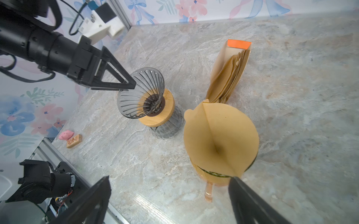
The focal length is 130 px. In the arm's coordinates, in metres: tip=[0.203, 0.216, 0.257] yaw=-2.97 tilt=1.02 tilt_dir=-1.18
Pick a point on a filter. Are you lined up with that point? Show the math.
Filter: at (221, 135)
Going straight down, the gripper lands at: (204, 186)
Gap right in the picture ~ 0.051 m
Gap up in the picture ~ 0.068 m
Picture right, in the arm's axes = (cos(yaw), sin(yaw)) = (cos(-2.97), sin(-2.97)) = (-0.985, -0.171)
Picture up, in the arm's axes = (-sin(yaw), cos(yaw)) = (0.171, -0.985)
Move = gap right * picture right + gap up * picture up = 0.051 * (-0.985, -0.171) + 0.068 * (0.171, -0.985) = (-0.039, -0.076) m
Target = tip + move = (0.203, 0.216) + (-0.039, -0.076) = (0.164, 0.140) m
Length of the move = sqrt((-0.039)**2 + (-0.076)**2) = 0.085 m
Lined up (within 0.02 m)? 0.085 >= 0.02, so no
